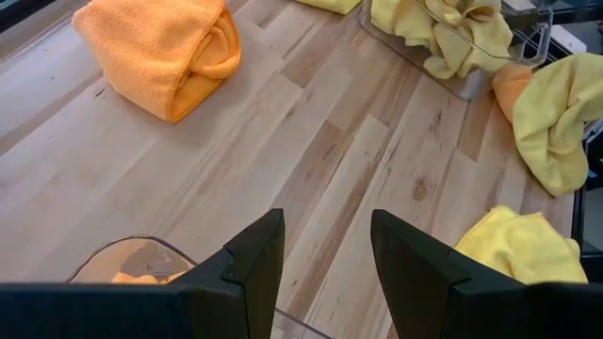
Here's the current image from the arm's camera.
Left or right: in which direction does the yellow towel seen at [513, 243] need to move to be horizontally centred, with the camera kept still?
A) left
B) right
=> A
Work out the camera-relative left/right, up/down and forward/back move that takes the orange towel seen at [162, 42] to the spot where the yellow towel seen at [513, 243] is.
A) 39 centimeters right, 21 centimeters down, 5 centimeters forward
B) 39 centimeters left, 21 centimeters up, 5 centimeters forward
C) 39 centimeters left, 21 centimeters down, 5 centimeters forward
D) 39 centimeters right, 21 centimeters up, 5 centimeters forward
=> A
